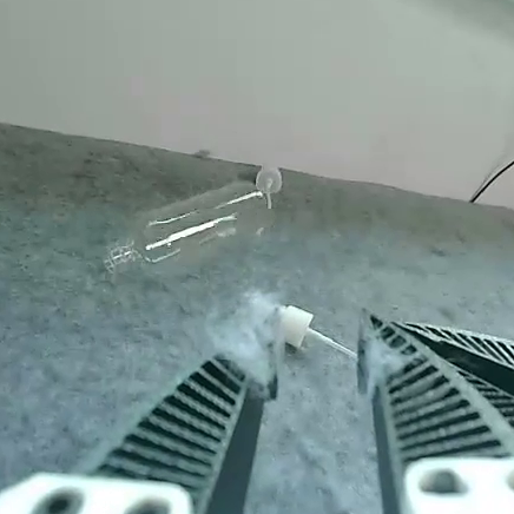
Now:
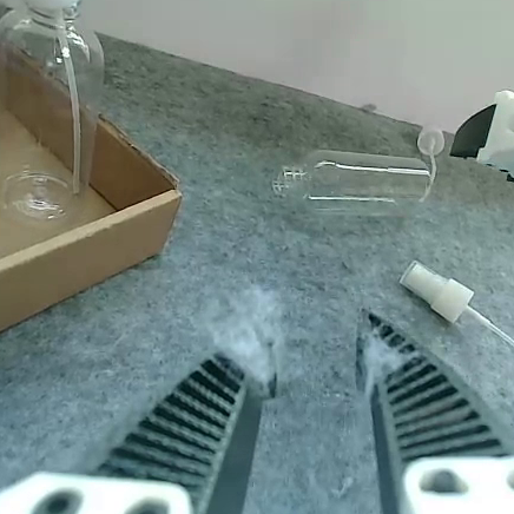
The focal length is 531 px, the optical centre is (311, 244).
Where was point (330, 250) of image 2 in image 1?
[167, 297]
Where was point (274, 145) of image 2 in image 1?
[100, 201]
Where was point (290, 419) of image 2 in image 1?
hidden
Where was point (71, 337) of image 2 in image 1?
out of view
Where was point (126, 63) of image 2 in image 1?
out of view
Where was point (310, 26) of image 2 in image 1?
[129, 81]
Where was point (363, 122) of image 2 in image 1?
[197, 167]
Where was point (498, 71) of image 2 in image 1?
[320, 108]
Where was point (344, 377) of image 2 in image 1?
hidden
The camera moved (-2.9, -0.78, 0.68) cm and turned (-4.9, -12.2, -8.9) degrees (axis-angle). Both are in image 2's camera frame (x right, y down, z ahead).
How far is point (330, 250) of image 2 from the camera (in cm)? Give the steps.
Same point in image 1: (167, 297)
Lens distortion: small
With the camera's turn undone = (167, 297) rotated by (4.9, 12.2, 8.9) degrees = (281, 237)
Shift in x = 281 - 330 = -49 px
Pixels from centre = 281 - 311 = -30 px
Depth = (focal length × move right - pixels from centre × move ahead) / shift = (531 × (-2.9) - (-30) × 0.68) / (-49) = (-1539.9 - (-20.4)) / (-49) = -1519.5 / (-49) = 31.0 cm
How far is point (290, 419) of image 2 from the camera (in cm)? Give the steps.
Same point in image 1: hidden, so can't triangulate
Estimated depth ≈ 23.0 cm
